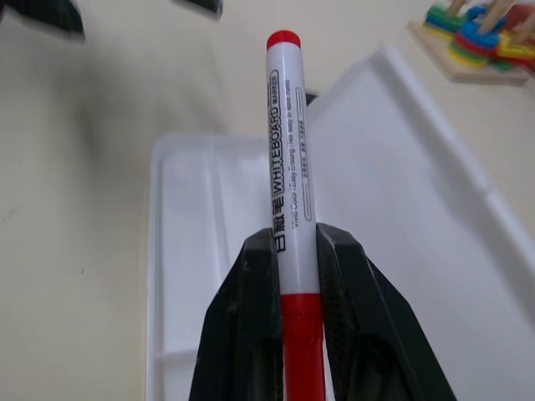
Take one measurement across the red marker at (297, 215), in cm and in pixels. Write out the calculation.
Actual size ≈ 1.2 cm
Opposite edges: (273, 217), (314, 215)
Apparent size = sqrt((314 - 273)^2 + (217 - 215)^2) = 41 px
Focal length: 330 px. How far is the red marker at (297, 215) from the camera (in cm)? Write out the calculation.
Distance = focal length * actual size / apparent size = 330 * 1.2 / 41 = 9.7 cm
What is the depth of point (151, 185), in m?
0.217
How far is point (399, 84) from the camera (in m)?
0.166
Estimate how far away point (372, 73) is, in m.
0.184
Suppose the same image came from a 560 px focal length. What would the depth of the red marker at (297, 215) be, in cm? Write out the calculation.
Distance = focal length * actual size / apparent size = 560 * 1.2 / 41 = 16.4 cm
